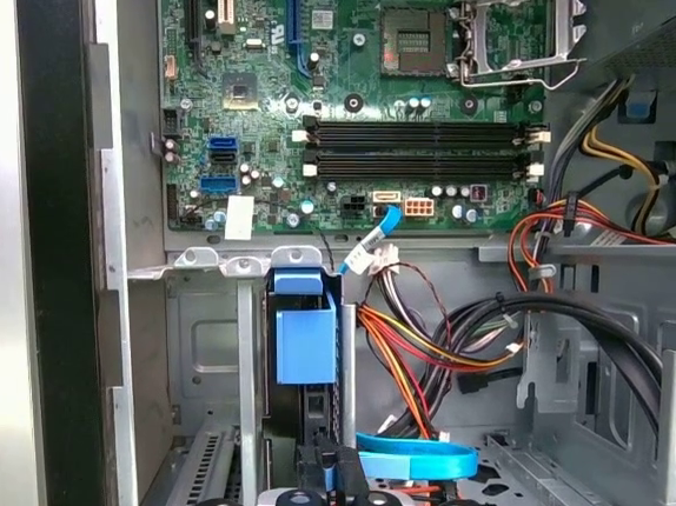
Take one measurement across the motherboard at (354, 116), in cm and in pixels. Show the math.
True size ≈ 24.3 cm
Endpoints: (163, 116), (542, 116)
Apparent size = 542 − 163 = 379 px
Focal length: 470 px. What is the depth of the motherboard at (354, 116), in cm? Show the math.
Distance = focal length × true size / apparent size = 470 × 24.3 / 379 = 30.1 cm
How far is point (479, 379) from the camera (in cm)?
32.7
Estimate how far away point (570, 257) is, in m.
0.27
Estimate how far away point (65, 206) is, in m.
0.14
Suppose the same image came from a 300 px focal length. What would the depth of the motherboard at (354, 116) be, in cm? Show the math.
Distance = focal length × true size / apparent size = 300 × 24.3 / 379 = 19.2 cm
